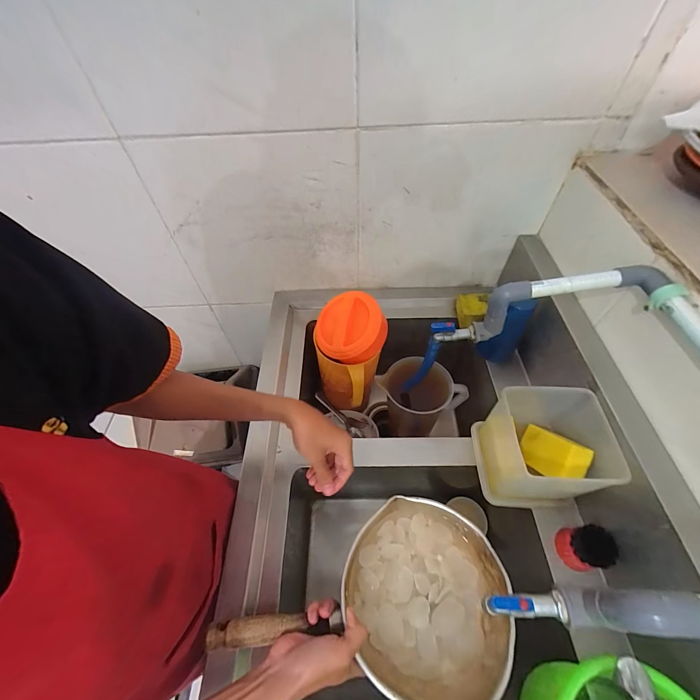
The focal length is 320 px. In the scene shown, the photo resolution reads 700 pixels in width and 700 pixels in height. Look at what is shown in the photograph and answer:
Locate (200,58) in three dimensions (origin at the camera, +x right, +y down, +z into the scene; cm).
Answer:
(-21.3, -41.6, 45.8)

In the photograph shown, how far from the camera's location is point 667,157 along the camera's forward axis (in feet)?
1.712

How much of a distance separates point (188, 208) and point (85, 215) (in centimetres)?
19.4

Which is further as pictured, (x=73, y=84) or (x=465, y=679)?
(x=73, y=84)

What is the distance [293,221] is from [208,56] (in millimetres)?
270

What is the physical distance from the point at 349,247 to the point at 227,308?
371mm

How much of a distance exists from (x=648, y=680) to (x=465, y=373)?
1.975ft

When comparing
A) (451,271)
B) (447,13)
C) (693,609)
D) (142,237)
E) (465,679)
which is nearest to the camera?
(693,609)

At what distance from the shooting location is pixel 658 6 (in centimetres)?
40.9

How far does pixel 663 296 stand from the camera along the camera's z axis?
39.1cm

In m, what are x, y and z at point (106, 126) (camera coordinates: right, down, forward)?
(-0.382, -0.351, 0.505)

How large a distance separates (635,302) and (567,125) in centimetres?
31.0

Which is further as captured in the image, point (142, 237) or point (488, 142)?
point (142, 237)

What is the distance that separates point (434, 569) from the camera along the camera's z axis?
1.432 feet

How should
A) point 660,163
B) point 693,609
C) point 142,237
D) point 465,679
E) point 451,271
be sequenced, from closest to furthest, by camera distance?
point 693,609 → point 465,679 → point 660,163 → point 142,237 → point 451,271

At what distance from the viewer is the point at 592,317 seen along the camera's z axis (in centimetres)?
54.0

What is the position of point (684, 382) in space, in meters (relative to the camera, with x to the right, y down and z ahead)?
(0.410, 0.040, 0.394)

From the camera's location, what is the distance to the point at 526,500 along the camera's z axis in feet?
1.700

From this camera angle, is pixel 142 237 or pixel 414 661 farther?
pixel 142 237

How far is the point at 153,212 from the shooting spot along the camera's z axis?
0.623 m

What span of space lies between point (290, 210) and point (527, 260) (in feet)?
1.746

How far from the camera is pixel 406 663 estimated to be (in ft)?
1.248

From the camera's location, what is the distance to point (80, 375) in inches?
9.69
